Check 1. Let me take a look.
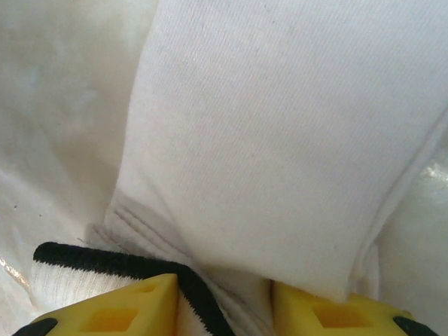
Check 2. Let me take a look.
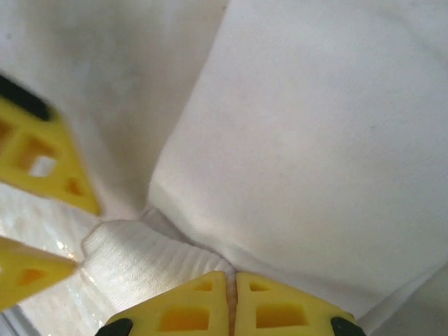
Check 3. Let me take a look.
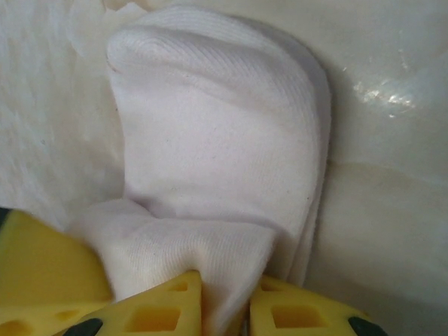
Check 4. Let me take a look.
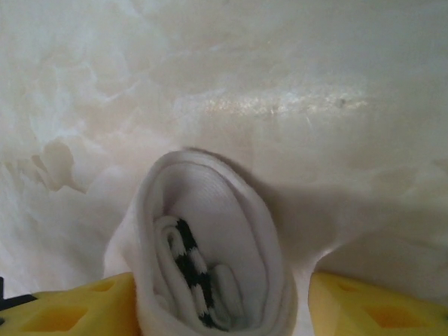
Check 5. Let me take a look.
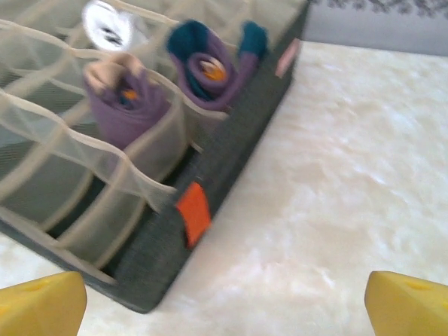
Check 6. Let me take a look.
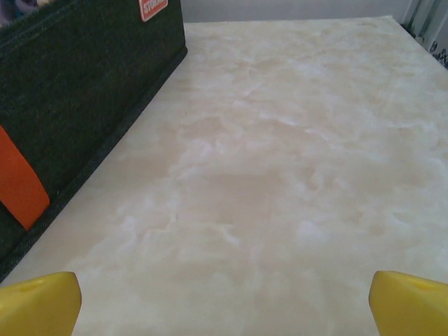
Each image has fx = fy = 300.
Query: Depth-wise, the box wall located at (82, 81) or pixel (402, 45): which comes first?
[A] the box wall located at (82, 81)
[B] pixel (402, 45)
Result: A
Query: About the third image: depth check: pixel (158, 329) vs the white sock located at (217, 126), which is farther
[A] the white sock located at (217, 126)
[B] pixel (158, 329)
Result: A
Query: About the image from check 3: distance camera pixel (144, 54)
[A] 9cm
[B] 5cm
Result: A
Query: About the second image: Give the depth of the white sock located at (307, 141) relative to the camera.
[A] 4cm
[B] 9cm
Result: B
